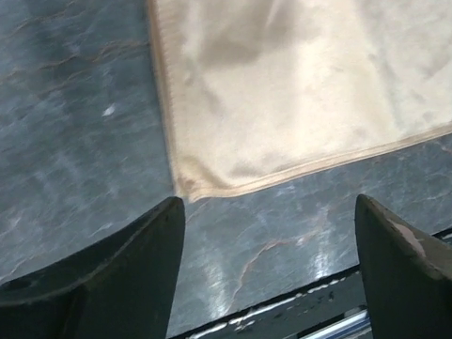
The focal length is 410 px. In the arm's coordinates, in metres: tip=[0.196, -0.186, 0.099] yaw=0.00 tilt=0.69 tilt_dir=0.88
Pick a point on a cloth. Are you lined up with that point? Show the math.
Cloth: pixel (356, 39)
Where the gripper would land if lowered straight down: (191, 133)
Gap right in the picture: about 0.109 m
Gap up in the picture: about 0.045 m
Picture right, in the arm's axes = (cos(yaw), sin(yaw)) = (cos(0.00), sin(0.00)) = (1.000, 0.000)
Picture up, in the arm's axes = (-sin(yaw), cos(yaw)) = (0.000, 1.000)
Move = gap right * picture right + gap up * picture up = 0.109 * (1.000, 0.000) + 0.045 * (0.000, 1.000) = (0.109, 0.045) m
Goal = tip + move = (0.196, -0.186) + (0.109, 0.045) = (0.305, -0.141) m
Length of the move = sqrt(0.109^2 + 0.045^2) = 0.118 m
Lined up (within 0.02 m)? 0.118 >= 0.02, so no
